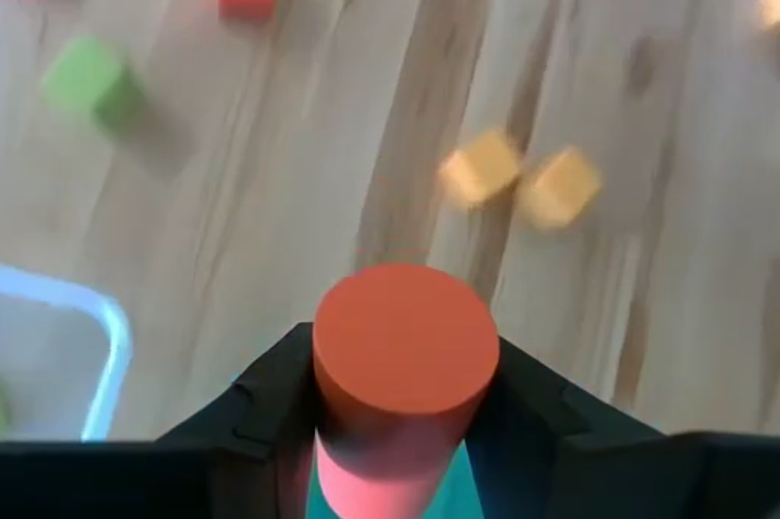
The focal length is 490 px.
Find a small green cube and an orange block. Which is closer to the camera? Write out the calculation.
Small green cube: pixel (91, 90), depth ≈ 22.9 cm
Orange block: pixel (559, 189), depth ≈ 26.7 cm
Comparison: 22.9 < 26.7
Closer: small green cube
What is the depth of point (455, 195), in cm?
28.7
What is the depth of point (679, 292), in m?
0.307
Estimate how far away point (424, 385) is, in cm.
7.5
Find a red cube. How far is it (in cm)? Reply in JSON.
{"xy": [243, 9], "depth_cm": 27.4}
